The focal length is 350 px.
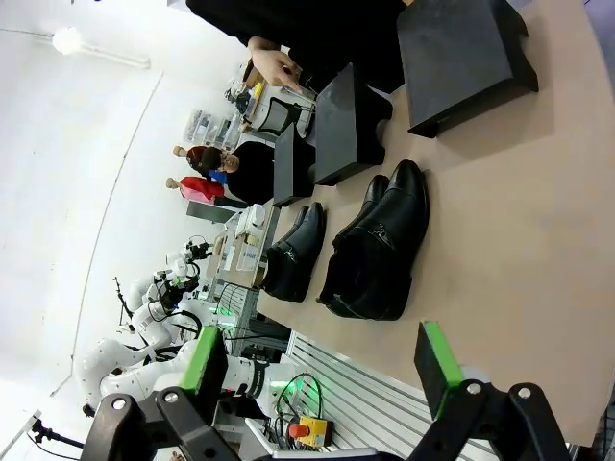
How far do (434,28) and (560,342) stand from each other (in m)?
0.47

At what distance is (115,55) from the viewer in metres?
4.27

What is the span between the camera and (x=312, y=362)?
1.04 meters

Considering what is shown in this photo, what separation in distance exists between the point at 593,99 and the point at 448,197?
0.26 meters

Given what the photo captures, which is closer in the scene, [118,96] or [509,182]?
[509,182]

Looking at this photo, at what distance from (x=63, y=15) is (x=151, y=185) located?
9.827 ft

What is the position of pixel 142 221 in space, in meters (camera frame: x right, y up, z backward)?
(-2.376, 0.226, -4.594)

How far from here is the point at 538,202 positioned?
1.105ft

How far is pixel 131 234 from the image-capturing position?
176.36 inches

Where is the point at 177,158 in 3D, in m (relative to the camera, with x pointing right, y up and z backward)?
(-2.013, 1.200, -4.985)

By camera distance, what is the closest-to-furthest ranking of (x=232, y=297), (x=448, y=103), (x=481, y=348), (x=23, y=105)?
(x=481, y=348)
(x=448, y=103)
(x=232, y=297)
(x=23, y=105)

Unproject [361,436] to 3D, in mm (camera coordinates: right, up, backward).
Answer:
(122, -459, -703)

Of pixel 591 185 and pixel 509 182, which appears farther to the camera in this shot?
pixel 509 182

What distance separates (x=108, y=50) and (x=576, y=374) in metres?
5.91

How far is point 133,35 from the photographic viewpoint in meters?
3.88

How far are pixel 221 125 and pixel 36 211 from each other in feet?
10.57

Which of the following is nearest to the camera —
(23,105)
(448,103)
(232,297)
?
(448,103)

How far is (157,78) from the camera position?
487.8cm

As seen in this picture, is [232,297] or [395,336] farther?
[232,297]

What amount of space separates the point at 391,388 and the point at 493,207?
1.507 ft

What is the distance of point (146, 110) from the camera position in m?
4.80

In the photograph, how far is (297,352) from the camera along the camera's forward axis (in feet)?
3.78

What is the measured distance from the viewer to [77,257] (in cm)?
402.2
